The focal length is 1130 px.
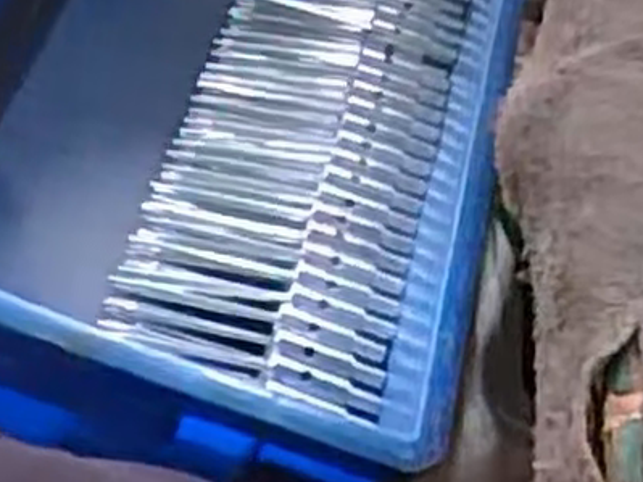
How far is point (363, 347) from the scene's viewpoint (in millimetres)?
530

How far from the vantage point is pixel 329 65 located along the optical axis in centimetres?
64.2

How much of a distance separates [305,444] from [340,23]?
29.6 centimetres

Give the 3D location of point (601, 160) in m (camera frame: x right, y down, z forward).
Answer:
(0.074, -0.022, 0.314)

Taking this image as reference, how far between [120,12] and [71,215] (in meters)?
0.182

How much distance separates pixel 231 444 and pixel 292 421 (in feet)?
0.164

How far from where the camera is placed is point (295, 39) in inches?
25.89

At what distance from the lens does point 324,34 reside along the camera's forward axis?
657 mm

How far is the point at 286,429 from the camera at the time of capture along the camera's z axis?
1.452 feet

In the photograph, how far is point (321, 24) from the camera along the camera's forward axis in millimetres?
661

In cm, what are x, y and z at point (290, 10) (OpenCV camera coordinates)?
(-1.8, -13.6, 66.7)

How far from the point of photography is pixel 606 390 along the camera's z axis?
281mm

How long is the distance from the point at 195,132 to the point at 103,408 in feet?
0.666

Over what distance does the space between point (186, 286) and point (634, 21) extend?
10.50 inches

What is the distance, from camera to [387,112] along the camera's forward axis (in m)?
0.623

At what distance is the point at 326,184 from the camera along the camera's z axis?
0.576 metres

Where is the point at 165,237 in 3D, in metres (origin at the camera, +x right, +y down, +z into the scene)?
(-0.078, -0.001, 0.568)
